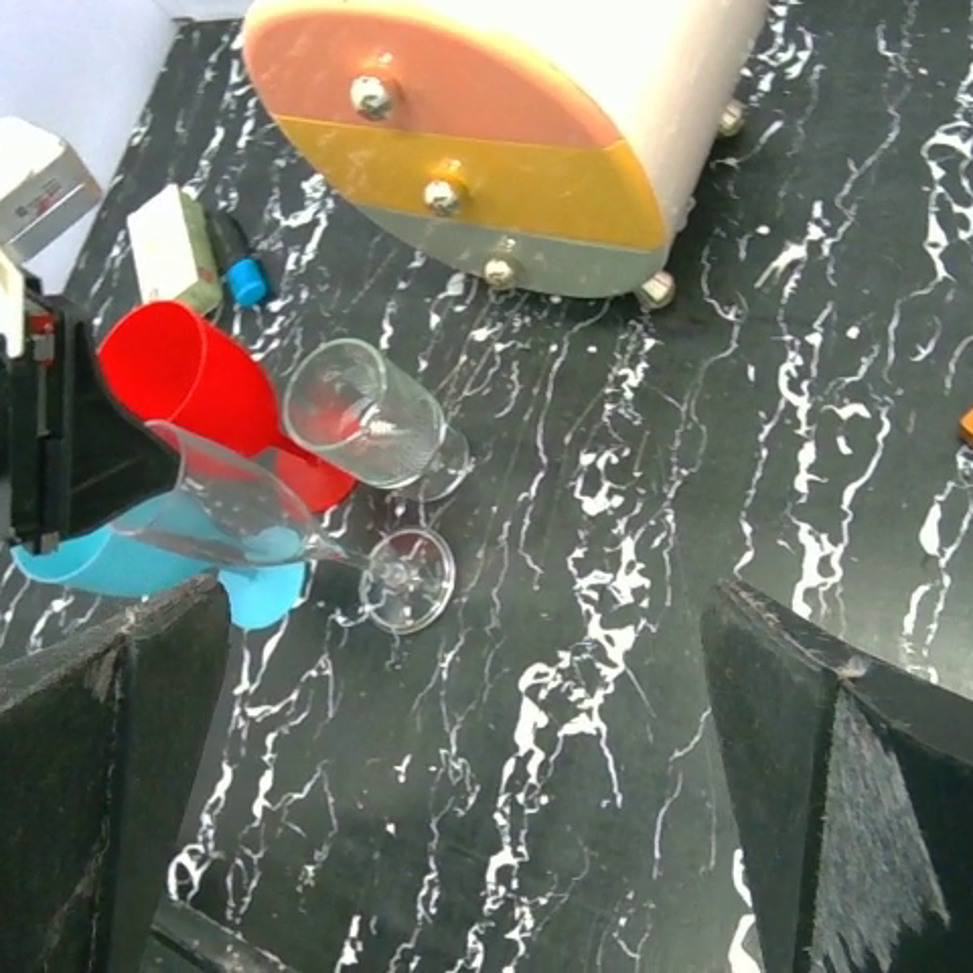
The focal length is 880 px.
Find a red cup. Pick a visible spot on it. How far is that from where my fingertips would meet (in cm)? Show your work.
Where the fingertips would meet: pixel (459, 600), depth ≈ 14.9 cm
Red cup: pixel (221, 400), depth ≈ 47.9 cm
Ahead = object depth − fingertip depth = 47.9 − 14.9 = 33.0 cm
Right of the fingertips ≈ -14.7 cm
Down from the fingertips ≈ -7.0 cm
Total distance = √(ahead² + right² + down²) = √(33.0² + (-14.7)² + (-7.0)²) = 36.8 cm
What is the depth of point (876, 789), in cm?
8.2
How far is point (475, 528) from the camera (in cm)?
55.5
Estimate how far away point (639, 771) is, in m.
0.469
